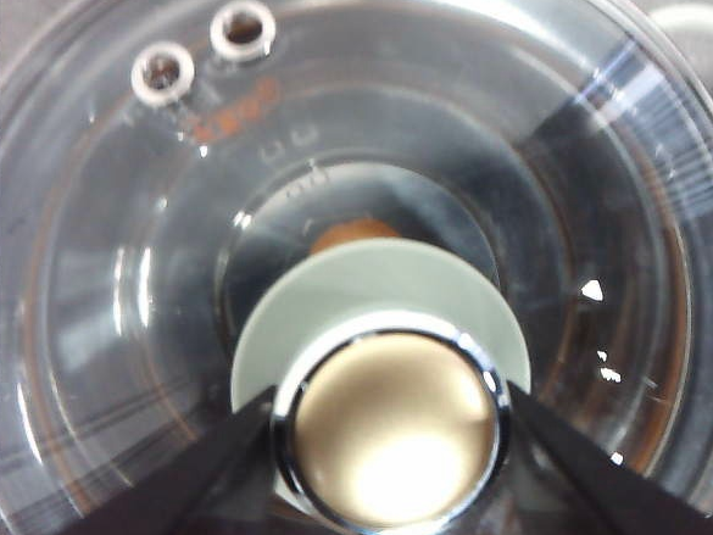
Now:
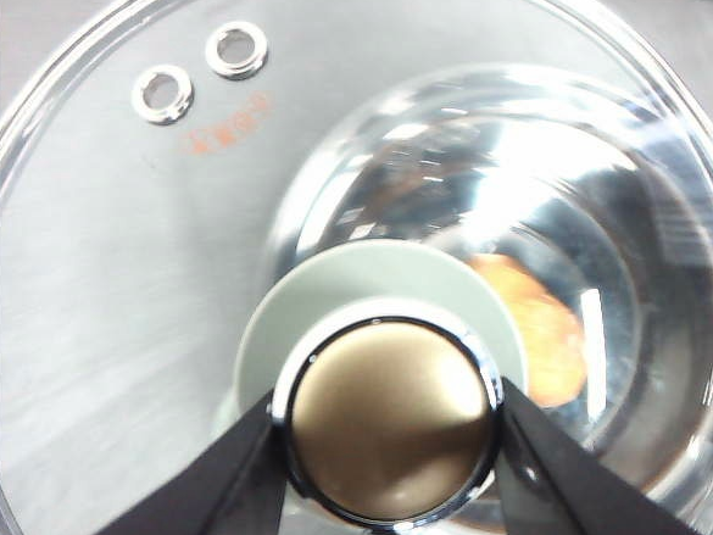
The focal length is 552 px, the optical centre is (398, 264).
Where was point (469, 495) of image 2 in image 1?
moved
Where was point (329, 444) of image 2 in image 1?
moved
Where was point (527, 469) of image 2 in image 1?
on the gripper
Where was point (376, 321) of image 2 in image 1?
moved
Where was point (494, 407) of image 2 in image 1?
on the gripper
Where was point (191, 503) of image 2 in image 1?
on the gripper
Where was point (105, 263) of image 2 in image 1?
out of view
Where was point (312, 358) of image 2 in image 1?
moved
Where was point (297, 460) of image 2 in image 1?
on the gripper
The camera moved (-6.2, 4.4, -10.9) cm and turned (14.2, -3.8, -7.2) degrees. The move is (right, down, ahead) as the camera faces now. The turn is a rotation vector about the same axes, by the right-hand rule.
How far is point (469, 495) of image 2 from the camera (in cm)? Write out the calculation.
Match in image 1: it moved, so can't triangulate
Depth ≈ 10.6 cm
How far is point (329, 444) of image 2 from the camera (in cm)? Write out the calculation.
Match in image 1: it moved, so can't triangulate
Depth ≈ 10.4 cm
